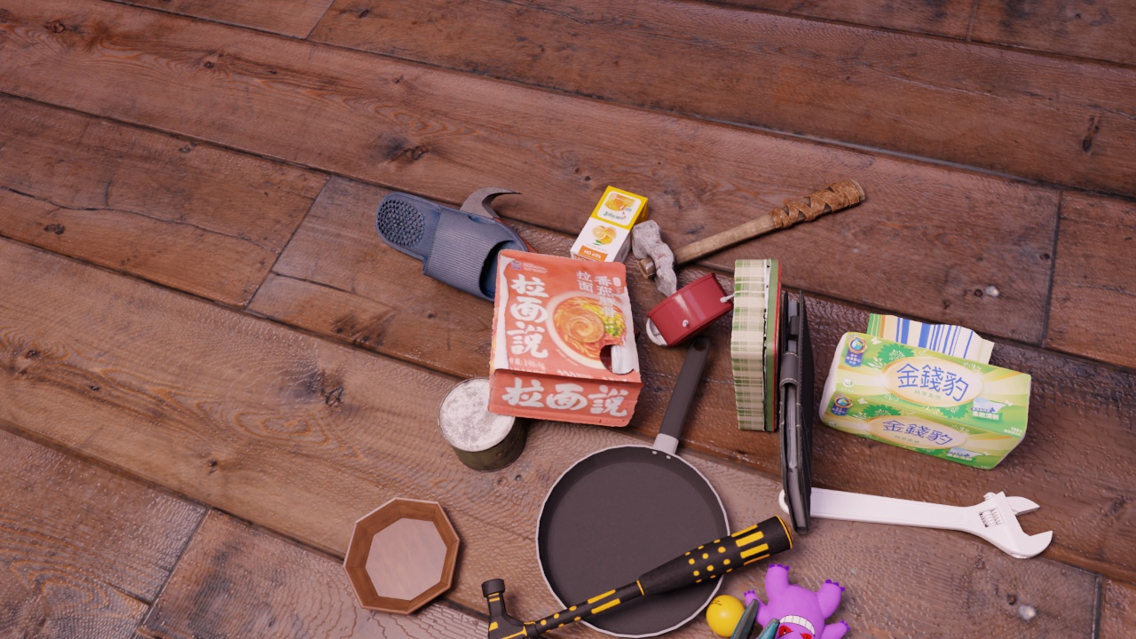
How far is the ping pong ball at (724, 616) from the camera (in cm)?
82.6
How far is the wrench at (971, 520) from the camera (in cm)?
87.0
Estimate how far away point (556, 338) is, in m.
0.906
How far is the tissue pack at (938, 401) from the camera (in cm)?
89.9
